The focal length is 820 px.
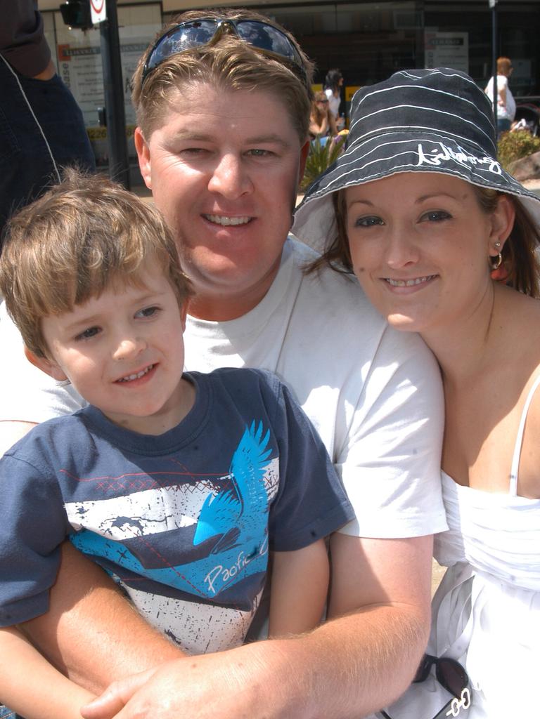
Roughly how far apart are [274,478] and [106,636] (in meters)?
0.50

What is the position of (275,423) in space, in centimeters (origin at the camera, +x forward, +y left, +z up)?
(194, -1, -15)

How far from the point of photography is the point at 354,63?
21375 millimetres

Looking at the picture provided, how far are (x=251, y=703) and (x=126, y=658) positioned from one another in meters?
0.33

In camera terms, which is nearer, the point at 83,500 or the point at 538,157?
the point at 83,500

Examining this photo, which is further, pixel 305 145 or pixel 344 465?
pixel 305 145

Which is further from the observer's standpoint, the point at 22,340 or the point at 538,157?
the point at 538,157

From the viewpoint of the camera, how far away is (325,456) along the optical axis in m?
1.99

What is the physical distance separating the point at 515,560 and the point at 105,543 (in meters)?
0.99

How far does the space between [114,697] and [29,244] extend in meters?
0.96

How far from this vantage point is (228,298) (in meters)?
2.33

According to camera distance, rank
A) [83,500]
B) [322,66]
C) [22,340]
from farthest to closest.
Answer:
[322,66]
[22,340]
[83,500]

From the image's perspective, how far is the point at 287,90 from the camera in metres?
2.30

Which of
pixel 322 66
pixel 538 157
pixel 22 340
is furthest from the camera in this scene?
pixel 322 66

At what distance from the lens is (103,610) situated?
5.80 ft

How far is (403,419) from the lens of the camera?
6.70 ft

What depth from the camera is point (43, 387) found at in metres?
2.04

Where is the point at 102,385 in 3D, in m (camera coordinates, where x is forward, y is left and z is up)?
(1.79, 0.37, -0.06)

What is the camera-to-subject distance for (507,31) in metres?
22.3

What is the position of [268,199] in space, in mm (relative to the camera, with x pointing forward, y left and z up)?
(2311, 3, 453)

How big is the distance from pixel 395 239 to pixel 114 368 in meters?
0.78

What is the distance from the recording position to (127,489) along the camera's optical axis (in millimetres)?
1764

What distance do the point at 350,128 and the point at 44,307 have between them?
3.32 ft
